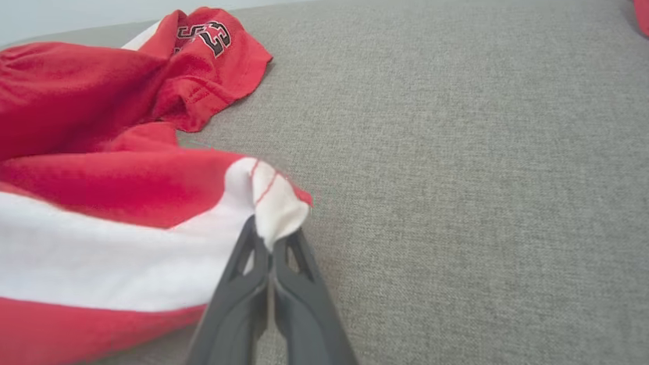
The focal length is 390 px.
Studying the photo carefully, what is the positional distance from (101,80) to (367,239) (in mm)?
185

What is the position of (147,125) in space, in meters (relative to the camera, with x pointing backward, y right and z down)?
(-0.237, -0.112, -0.036)

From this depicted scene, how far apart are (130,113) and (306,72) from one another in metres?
0.120

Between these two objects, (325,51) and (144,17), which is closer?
(325,51)

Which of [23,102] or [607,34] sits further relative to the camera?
[607,34]

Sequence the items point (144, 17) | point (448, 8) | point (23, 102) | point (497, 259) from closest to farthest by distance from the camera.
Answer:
point (497, 259) < point (23, 102) < point (448, 8) < point (144, 17)

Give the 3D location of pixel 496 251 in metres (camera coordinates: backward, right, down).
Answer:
(-0.154, 0.066, 0.027)

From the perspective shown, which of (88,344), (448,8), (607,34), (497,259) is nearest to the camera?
(88,344)

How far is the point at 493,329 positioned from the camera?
135 millimetres

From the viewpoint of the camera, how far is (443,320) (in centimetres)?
13.9

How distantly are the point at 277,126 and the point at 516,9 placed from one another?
0.196 metres

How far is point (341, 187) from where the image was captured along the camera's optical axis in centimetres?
18.8

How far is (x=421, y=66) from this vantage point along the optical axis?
0.252m

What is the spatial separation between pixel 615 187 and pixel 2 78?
308 mm

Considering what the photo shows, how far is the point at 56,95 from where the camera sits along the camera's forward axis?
0.211 m

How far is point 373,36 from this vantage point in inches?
11.64

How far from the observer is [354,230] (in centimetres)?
16.9

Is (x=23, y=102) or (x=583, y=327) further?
(x=23, y=102)

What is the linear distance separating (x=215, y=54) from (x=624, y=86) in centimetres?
23.7

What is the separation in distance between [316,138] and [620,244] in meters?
0.140

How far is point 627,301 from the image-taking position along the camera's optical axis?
5.31 inches

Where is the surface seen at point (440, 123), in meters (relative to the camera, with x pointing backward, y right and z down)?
(-0.209, 0.059, -0.030)

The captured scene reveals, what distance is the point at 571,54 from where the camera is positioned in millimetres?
239
